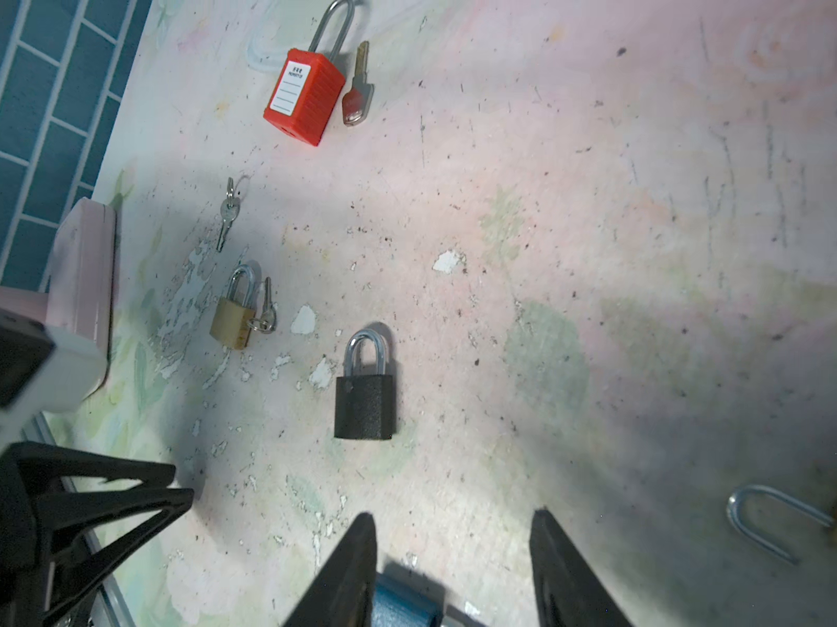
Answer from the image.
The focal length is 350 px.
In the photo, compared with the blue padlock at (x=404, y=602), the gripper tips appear higher.
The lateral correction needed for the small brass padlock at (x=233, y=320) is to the left.
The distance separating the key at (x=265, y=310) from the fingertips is 19.4 centimetres.
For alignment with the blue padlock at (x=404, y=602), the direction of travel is left.
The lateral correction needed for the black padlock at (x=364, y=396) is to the left.
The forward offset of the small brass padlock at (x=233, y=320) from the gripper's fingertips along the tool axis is 15.4 centimetres.
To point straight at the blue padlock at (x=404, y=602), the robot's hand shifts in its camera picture down.
